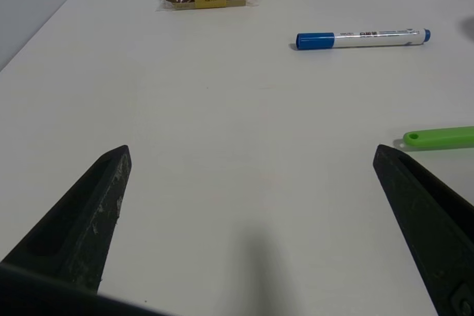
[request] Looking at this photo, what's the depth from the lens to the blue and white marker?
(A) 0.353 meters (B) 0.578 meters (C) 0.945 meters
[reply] A
